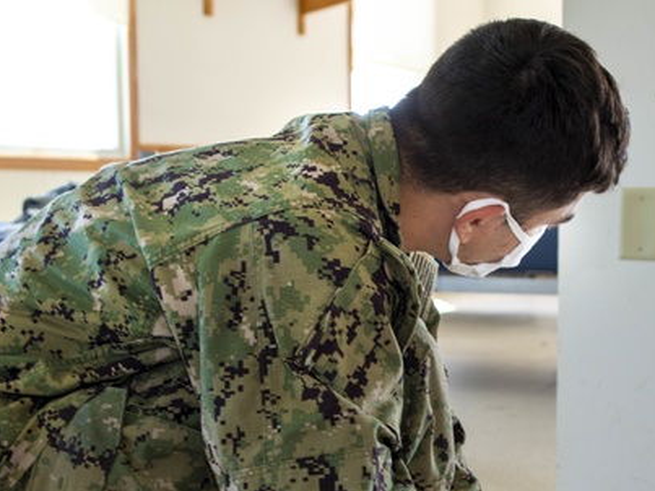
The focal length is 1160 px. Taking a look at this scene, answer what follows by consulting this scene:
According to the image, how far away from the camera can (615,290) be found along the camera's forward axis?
1977 millimetres

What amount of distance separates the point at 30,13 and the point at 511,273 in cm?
226

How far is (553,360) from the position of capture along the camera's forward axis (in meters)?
4.48

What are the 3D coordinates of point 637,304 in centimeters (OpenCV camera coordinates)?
(53, 10, 196)

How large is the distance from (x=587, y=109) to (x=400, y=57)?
660cm

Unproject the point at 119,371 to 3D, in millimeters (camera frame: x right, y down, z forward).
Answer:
(-190, 115, 1049)

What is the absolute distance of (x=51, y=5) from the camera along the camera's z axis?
4808 millimetres

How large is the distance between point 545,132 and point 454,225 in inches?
4.8

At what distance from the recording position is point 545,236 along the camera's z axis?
3.49 meters

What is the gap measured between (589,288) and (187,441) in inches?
44.1

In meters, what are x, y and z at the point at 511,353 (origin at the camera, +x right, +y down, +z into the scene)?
(0.75, 0.44, 4.71)

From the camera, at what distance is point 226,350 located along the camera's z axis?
3.00 ft

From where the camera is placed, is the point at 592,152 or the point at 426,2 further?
the point at 426,2

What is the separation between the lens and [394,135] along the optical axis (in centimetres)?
104

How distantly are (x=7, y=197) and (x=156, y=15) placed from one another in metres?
1.25

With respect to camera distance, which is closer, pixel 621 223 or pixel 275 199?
pixel 275 199

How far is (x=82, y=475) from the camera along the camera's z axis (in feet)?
3.38

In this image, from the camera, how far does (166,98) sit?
209 inches

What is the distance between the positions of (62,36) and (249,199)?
4.12 metres

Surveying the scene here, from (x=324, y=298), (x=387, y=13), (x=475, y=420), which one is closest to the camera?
(x=324, y=298)

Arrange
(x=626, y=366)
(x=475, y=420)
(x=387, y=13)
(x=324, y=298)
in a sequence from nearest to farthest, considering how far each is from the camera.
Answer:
1. (x=324, y=298)
2. (x=626, y=366)
3. (x=475, y=420)
4. (x=387, y=13)

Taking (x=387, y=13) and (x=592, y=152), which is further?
(x=387, y=13)

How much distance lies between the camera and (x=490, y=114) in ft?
3.23
